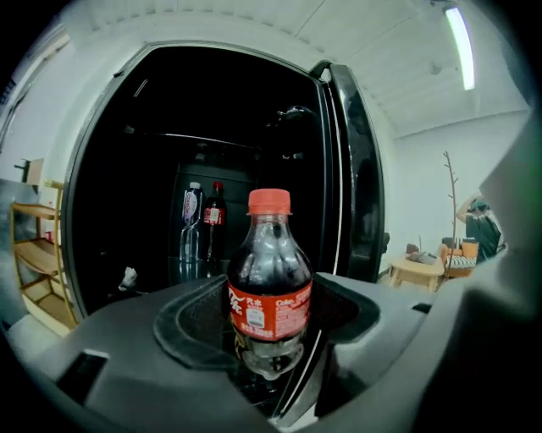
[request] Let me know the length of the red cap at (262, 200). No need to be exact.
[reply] 3 cm
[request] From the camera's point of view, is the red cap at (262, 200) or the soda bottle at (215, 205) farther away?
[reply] The soda bottle
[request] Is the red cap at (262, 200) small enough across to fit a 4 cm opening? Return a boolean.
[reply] True
